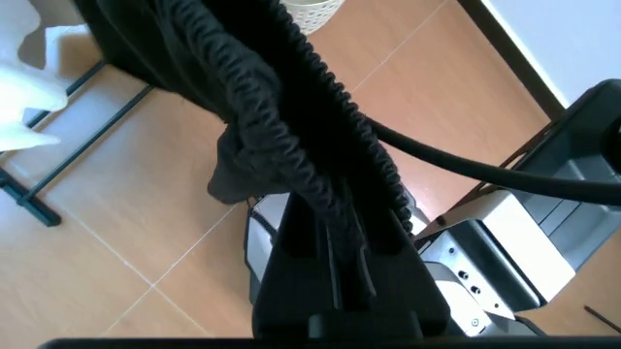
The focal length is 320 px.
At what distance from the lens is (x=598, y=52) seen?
3.538ft

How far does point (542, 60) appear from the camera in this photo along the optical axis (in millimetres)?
1251

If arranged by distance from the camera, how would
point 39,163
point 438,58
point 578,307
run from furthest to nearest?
point 578,307, point 438,58, point 39,163

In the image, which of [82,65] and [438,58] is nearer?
[82,65]

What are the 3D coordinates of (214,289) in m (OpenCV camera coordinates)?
(-0.354, 0.429, 1.196)

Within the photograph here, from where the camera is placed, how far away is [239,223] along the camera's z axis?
1.202 metres

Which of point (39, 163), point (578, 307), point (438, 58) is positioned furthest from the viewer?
point (578, 307)

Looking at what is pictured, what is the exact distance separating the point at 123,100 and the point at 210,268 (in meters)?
0.680

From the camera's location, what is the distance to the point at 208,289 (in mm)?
1191

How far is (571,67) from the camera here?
1.183 meters

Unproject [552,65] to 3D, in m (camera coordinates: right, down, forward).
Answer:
(0.953, -0.433, 1.240)

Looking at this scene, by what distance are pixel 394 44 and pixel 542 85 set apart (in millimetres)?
640

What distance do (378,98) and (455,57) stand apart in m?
0.385

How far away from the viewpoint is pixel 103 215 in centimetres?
111.8

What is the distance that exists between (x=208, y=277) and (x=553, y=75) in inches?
61.73

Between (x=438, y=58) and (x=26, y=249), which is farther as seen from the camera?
(x=438, y=58)

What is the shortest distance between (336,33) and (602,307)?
179.5cm

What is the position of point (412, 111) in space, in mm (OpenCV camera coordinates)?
(424, -261, 1299)

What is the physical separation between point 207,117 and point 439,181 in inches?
37.70

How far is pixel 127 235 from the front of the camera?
113.5cm

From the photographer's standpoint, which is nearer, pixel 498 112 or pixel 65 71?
pixel 65 71

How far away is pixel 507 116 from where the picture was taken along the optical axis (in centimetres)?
138.5

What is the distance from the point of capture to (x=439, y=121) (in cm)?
132.3
